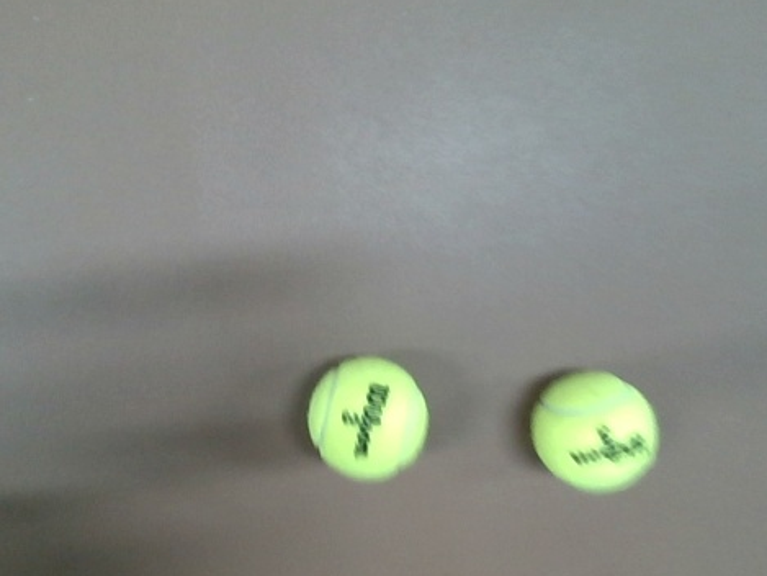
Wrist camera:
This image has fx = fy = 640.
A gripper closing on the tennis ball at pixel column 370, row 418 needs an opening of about 6 centimetres.
